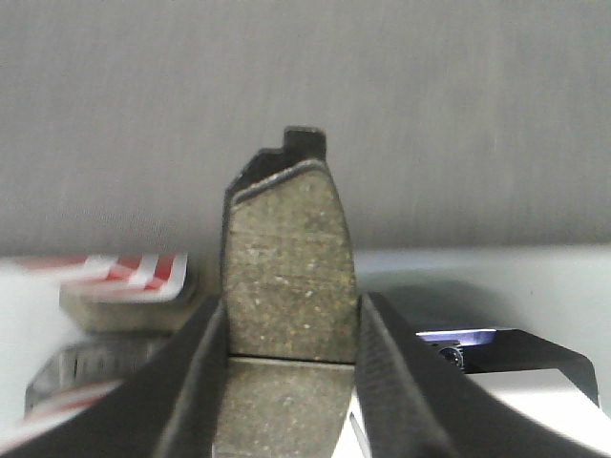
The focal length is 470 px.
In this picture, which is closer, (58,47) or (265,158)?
(265,158)

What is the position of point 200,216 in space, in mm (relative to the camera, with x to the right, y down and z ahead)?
(-66, 6, 319)

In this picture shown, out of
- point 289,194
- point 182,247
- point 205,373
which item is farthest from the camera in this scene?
point 182,247

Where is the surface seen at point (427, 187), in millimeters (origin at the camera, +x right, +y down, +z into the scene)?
(89, -14, 323)

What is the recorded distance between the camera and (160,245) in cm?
31.8

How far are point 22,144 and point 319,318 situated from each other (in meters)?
0.293

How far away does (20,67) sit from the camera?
1.098ft

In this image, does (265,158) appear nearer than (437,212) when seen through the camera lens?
Yes

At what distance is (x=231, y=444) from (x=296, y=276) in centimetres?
4.4

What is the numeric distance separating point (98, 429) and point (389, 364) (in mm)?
51

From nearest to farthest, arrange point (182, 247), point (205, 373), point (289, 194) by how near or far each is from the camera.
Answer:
point (205, 373) < point (289, 194) < point (182, 247)

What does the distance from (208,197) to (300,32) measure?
13.6cm

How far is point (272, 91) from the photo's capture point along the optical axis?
0.333m

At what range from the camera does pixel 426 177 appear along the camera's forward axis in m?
0.324

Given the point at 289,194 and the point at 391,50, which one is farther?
the point at 391,50

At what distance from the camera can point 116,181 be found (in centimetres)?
32.1

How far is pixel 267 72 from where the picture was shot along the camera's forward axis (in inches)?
13.20

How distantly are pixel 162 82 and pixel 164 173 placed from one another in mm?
66

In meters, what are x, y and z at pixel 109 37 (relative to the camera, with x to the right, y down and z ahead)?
(-0.134, -0.122, 0.339)

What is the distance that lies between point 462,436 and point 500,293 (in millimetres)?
1021

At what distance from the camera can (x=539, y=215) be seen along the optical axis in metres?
0.320

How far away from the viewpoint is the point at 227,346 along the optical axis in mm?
113

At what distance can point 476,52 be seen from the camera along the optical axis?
33.7 centimetres
